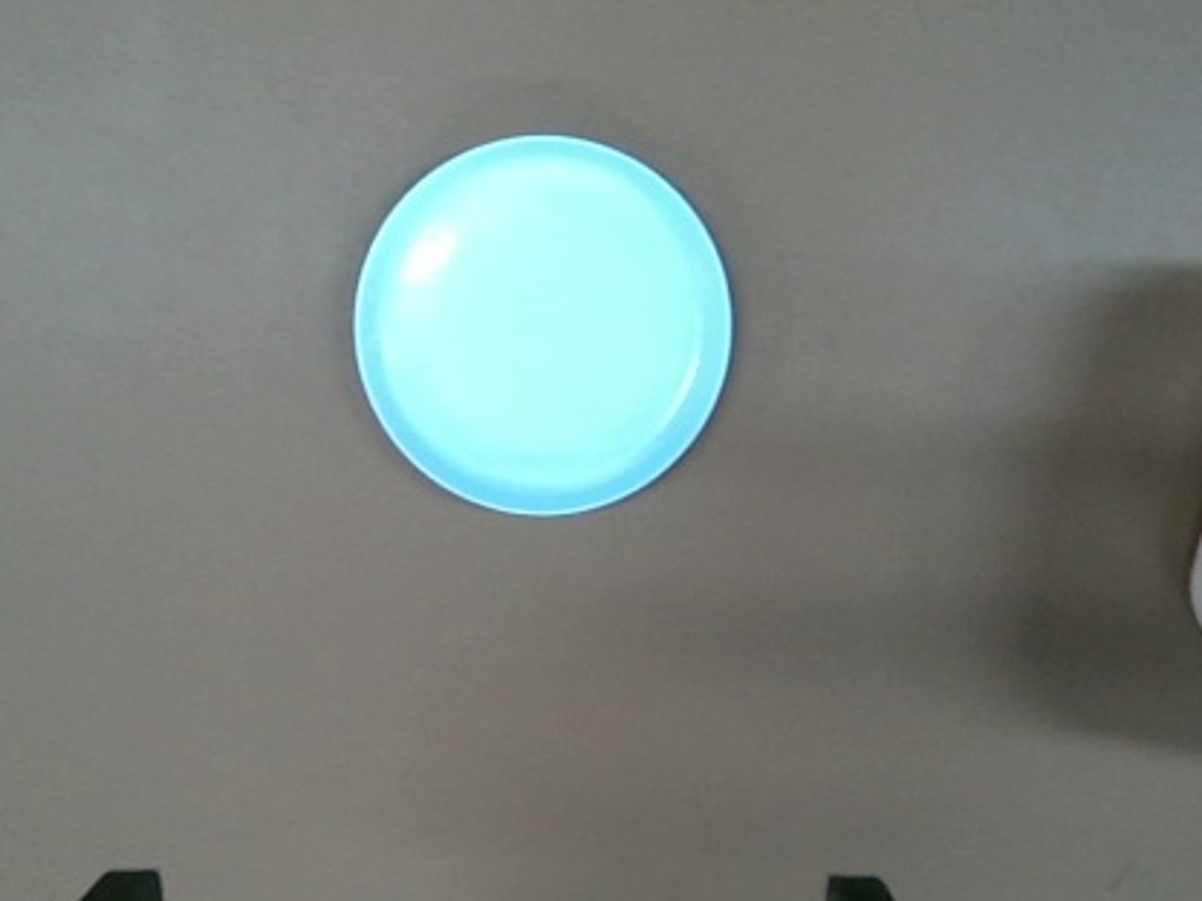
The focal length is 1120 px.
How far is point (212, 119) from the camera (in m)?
0.552
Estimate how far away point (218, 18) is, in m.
0.544
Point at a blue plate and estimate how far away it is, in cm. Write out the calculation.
Location: (544, 321)
Edge pixels: (543, 137), (543, 515)
Size in the image = 515 − 137 = 378 px
Real size ≈ 18.6 cm
Distance = focal length × real size / size in the image = 1120 × 18.6 / 378 = 55.1 cm
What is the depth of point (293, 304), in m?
0.569
